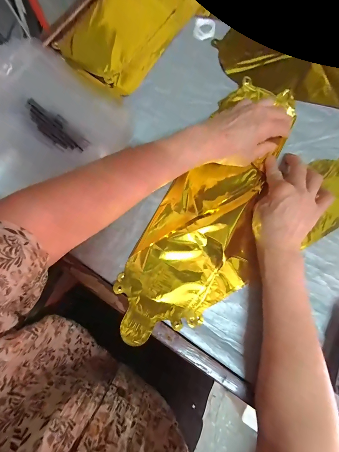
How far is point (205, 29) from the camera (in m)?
0.386
